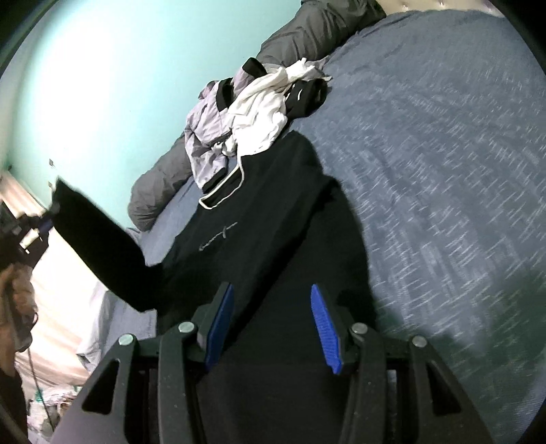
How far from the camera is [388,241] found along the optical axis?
144mm

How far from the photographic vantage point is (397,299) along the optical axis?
11.5 centimetres

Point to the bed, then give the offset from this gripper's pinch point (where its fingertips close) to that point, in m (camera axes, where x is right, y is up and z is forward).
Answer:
(443, 170), offset (0.142, 0.089, -0.003)

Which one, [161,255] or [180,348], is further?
[161,255]

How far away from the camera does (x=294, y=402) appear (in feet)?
0.390

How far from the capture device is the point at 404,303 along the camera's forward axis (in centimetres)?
11.0

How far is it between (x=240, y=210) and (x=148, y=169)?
112.9 centimetres

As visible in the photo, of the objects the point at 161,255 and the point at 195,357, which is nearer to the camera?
the point at 195,357

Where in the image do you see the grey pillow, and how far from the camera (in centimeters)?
[160, 184], 90.5 centimeters

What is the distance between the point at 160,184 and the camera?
0.905 metres

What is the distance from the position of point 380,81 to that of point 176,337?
0.424m

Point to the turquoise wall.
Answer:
[102,85]

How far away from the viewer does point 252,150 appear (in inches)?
17.33

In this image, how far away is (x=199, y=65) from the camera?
736 millimetres

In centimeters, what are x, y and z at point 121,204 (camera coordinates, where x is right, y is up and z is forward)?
(-111.8, 21.5, 124.7)

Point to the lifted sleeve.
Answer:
(99, 246)

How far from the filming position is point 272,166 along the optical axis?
1.078 ft

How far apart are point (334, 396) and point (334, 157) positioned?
0.839ft

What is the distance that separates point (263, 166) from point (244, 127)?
0.181 m

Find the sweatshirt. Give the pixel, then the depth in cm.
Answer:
[259,232], 26.6 cm

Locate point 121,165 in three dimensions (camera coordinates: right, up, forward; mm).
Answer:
(-988, 439, 1054)
